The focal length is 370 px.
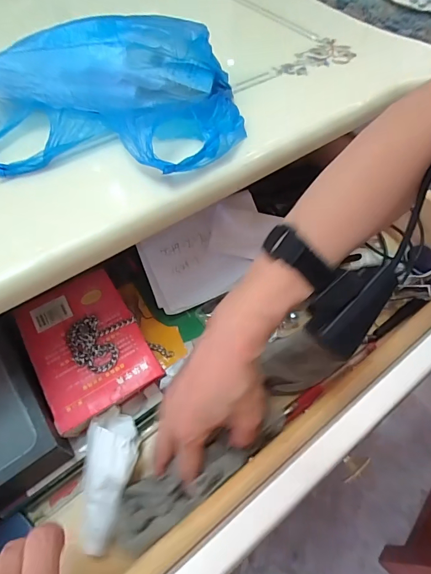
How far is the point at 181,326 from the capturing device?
0.402 m

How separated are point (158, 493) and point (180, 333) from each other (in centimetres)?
14.4

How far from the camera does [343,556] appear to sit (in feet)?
1.882

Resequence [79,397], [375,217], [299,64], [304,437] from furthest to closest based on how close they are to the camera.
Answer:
[299,64] → [79,397] → [304,437] → [375,217]

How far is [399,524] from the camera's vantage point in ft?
1.990

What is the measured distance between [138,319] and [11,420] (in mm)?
151

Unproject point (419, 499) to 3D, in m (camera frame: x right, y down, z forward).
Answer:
(0.322, 0.336, 0.633)

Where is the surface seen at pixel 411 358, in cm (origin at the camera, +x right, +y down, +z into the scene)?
(13.6, 4.9, 26.9)

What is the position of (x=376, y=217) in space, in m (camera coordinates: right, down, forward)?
(0.104, -0.045, 0.244)

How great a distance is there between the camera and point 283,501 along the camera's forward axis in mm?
220

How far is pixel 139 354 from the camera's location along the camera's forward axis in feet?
1.131

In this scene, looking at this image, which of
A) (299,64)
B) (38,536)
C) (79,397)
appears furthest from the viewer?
(299,64)

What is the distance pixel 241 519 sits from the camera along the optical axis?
0.215m

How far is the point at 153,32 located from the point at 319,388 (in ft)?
1.221

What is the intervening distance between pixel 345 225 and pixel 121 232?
0.517ft

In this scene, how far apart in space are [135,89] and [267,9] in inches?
11.87

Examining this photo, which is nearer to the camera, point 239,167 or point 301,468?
point 301,468

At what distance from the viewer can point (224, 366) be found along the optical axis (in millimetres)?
263

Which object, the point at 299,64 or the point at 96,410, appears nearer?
the point at 96,410

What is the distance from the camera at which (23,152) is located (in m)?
0.325

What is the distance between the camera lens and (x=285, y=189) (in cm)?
51.1

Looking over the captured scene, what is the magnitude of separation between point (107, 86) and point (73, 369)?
0.828 feet

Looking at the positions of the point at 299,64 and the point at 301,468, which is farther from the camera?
the point at 299,64
